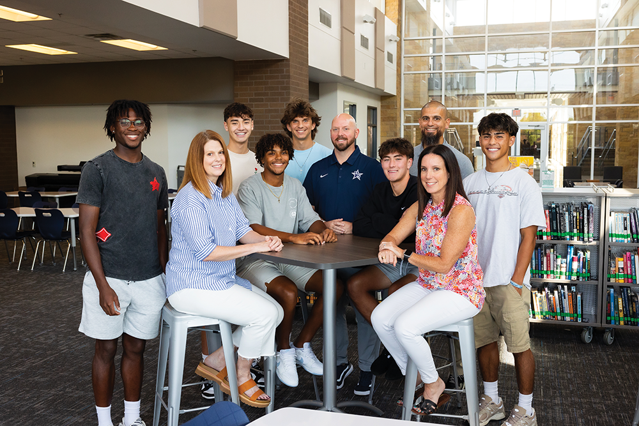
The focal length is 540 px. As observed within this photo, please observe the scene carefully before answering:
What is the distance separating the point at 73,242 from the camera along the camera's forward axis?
24.7 ft

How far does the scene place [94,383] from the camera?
2707 millimetres

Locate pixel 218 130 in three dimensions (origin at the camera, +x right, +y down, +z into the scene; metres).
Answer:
(-2.12, -1.73, 11.44)

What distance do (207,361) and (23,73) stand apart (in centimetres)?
1077

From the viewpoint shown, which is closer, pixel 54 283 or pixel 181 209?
pixel 181 209

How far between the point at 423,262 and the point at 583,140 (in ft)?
44.0

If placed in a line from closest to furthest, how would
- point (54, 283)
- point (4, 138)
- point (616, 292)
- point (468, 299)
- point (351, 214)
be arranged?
1. point (468, 299)
2. point (351, 214)
3. point (616, 292)
4. point (54, 283)
5. point (4, 138)

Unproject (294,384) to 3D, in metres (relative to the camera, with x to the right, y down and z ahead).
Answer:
(-0.14, 0.94, 3.00)

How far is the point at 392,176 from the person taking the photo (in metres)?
3.15

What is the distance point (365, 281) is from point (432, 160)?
2.86 ft

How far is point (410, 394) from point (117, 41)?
7674 mm

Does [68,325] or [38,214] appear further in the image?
[38,214]

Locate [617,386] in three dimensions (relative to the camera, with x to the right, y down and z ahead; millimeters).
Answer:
(1909, 1109, 3484)

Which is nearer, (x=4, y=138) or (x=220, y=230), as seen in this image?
(x=220, y=230)

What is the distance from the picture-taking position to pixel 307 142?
408 centimetres

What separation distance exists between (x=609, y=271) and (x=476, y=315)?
2116 mm

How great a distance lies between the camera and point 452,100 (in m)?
15.4

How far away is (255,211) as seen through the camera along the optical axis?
10.6ft

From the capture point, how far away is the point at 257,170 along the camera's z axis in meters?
4.02

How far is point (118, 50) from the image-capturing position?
920cm

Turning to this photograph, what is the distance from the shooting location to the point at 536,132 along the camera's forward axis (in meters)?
14.3

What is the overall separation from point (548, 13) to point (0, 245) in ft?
45.6

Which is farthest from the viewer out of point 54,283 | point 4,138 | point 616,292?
point 4,138
